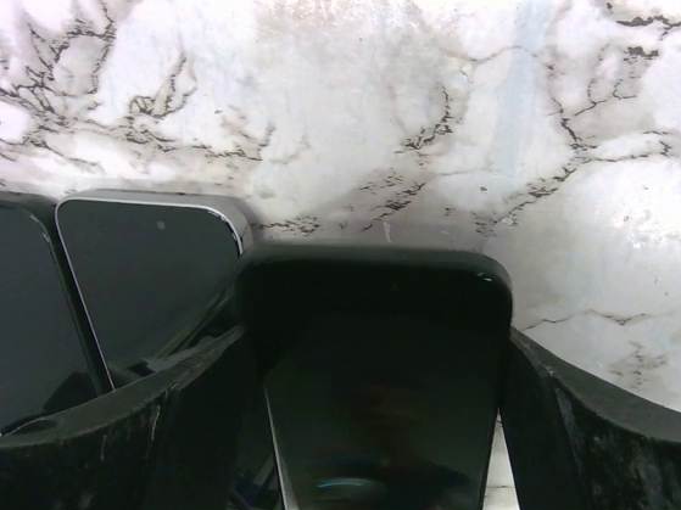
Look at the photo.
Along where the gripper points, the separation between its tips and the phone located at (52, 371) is 1.6 centimetres.
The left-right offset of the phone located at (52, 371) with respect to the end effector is 13.6 centimetres to the left.
